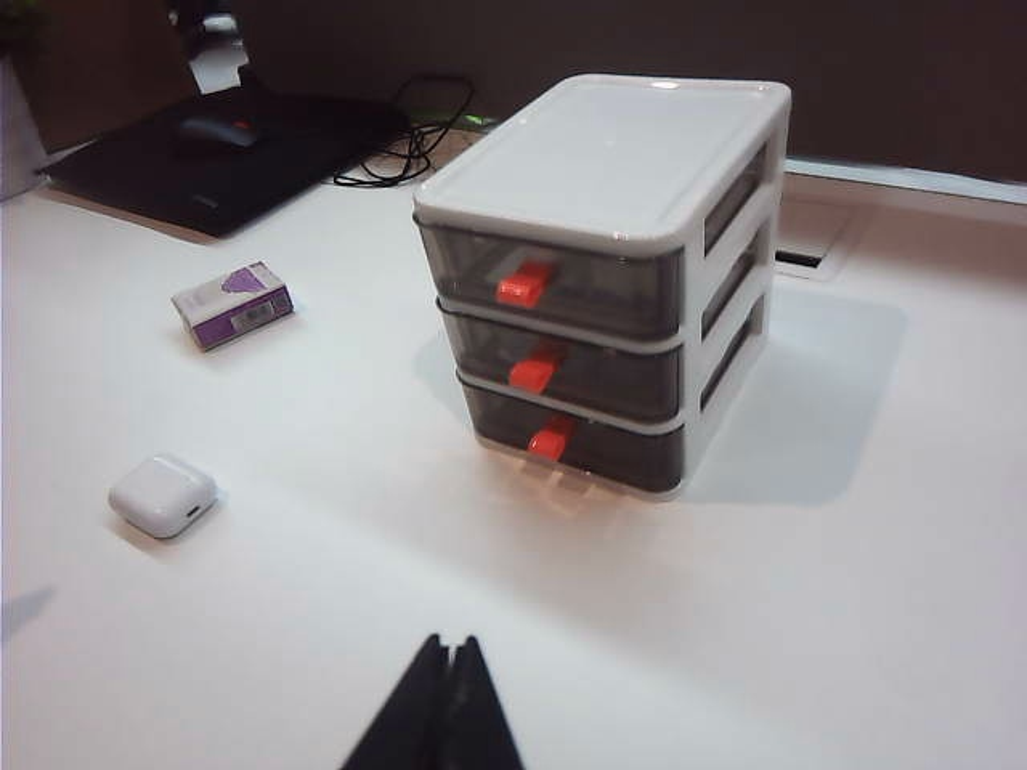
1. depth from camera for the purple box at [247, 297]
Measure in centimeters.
55.5 cm.
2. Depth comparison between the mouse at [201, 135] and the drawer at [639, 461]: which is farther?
The mouse.
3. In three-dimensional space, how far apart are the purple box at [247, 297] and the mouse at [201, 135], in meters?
0.364 m.
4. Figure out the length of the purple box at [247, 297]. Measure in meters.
0.076 m.
